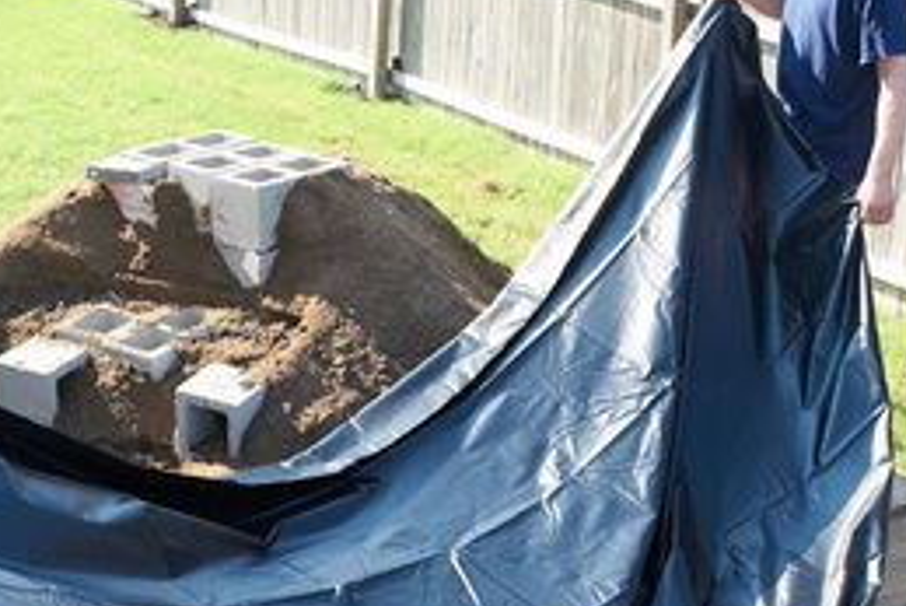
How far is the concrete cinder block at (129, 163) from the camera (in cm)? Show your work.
Edge pixels: (87, 164), (163, 162)
Physical size ≈ 27.9 cm
Size in pixels = √((163 - 87)² + (164 - 162)²) = 76 px
Focal length ≈ 1950 px
Distance from the camera = focal length × physical size / size in pixels = 1950 × 27.9 / 76 = 715.9 cm
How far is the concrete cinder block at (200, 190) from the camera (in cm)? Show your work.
Edge pixels: (234, 151), (197, 222)
Physical size ≈ 28.5 cm
Size in pixels = √((234 - 197)² + (222 - 151)²) = 80 px
Distance from the camera = focal length × physical size / size in pixels = 1950 × 28.5 / 80 = 694.7 cm
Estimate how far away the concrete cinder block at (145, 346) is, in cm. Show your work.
Edge pixels: (112, 329), (178, 367)
Physical size ≈ 26.4 cm
Size in pixels = √((178 - 112)² + (367 - 329)²) = 76 px
Distance from the camera = focal length × physical size / size in pixels = 1950 × 26.4 / 76 = 677.4 cm
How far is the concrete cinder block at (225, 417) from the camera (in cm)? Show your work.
Edge pixels: (227, 364), (227, 459)
Physical size ≈ 31.9 cm
Size in pixels = 459 - 364 = 95 px
Distance from the camera = focal length × physical size / size in pixels = 1950 × 31.9 / 95 = 654.8 cm
